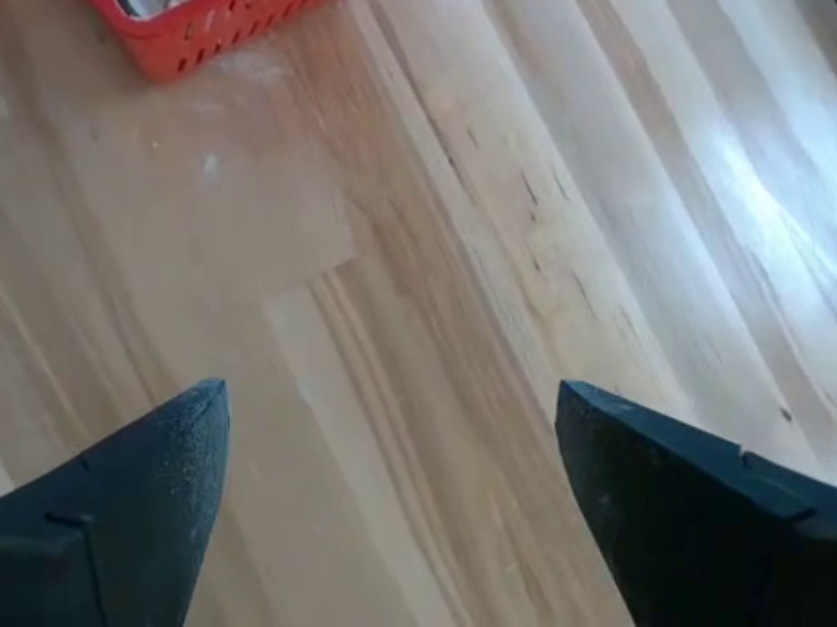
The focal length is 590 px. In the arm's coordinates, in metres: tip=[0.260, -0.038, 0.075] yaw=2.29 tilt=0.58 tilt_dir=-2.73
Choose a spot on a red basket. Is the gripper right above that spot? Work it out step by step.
Red basket: pixel (223, 17)
Spot straight below the gripper: (325, 405)
Error right in the picture ≈ -0.038 m
Error up in the picture ≈ 0.110 m
Picture right, in the arm's axes = (cos(yaw), sin(yaw)) = (cos(2.29), sin(2.29)) = (-0.659, 0.752)
Picture up, in the arm's axes = (-sin(yaw), cos(yaw)) = (-0.752, -0.659)
Move = error right * picture right + error up * picture up = -0.038 * (-0.659, 0.752) + 0.110 * (-0.752, -0.659) = (-0.058, -0.101) m
New position = tip + move = (0.260, -0.038) + (-0.058, -0.101) = (0.202, -0.139) m
Distance to move = sqrt((-0.058)^2 + (-0.101)^2) = 0.116 m
Lined up (within 0.02 m)? 0.116 >= 0.02, so no
